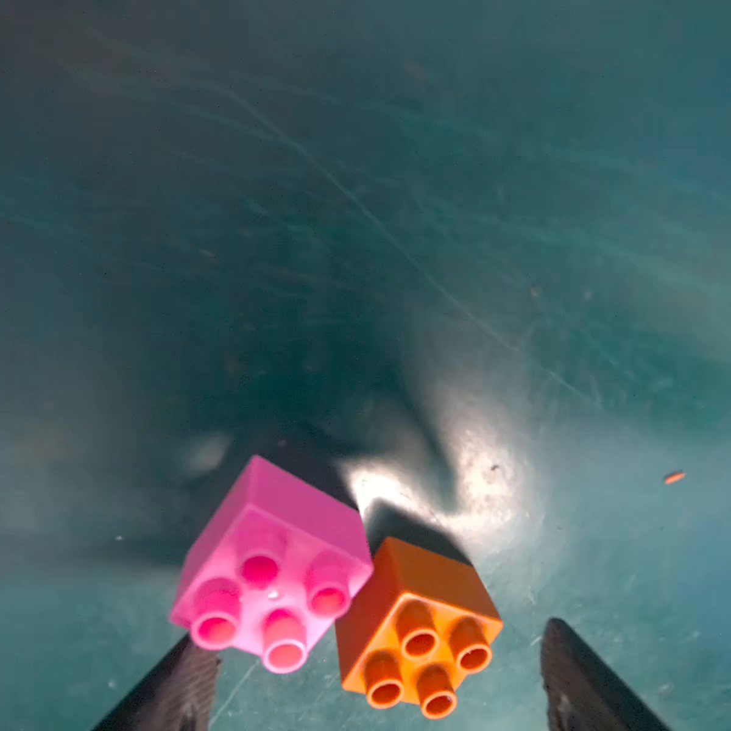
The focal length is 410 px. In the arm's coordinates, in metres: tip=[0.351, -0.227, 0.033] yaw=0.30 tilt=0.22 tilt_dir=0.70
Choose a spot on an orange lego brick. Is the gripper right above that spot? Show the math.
Orange lego brick: pixel (419, 628)
Where the gripper would land: (379, 604)
Error right in the picture ≈ 0.009 m
Error up in the picture ≈ -0.003 m
Picture right, in the arm's axes = (cos(yaw), sin(yaw)) = (cos(0.30), sin(0.30)) = (0.955, 0.296)
Picture up, in the arm's axes = (-sin(yaw), cos(yaw)) = (-0.296, 0.955)
Move = error right × picture right + error up × picture up = 0.009 × (0.955, 0.296) + (-0.003) × (-0.296, 0.955) = (0.009, 0.000) m
New position = tip + move = (0.351, -0.227) + (0.009, 0.000) = (0.360, -0.227) m
Distance to move = √(0.009² + 0.000²) = 0.009 m
Lined up (within 0.02 m)? 0.009 < 0.02, so yes
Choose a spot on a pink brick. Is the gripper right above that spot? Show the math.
Pink brick: pixel (277, 569)
Where the gripper would land: (379, 604)
Error right in the picture ≈ -0.020 m
Error up in the picture ≈ 0.025 m
Picture right, in the arm's axes = (cos(yaw), sin(yaw)) = (cos(0.30), sin(0.30)) = (0.955, 0.296)
Picture up, in the arm's axes = (-sin(yaw), cos(yaw)) = (-0.296, 0.955)
Move = error right × picture right + error up × picture up = -0.020 × (0.955, 0.296) + 0.025 × (-0.296, 0.955) = (-0.026, 0.018) m
New position = tip + move = (0.351, -0.227) + (-0.026, 0.018) = (0.325, -0.209) m
Distance to move = √((-0.026)² + 0.018²) = 0.032 m
Lined up (within 0.02 m)? 0.032 ≥ 0.02, so no
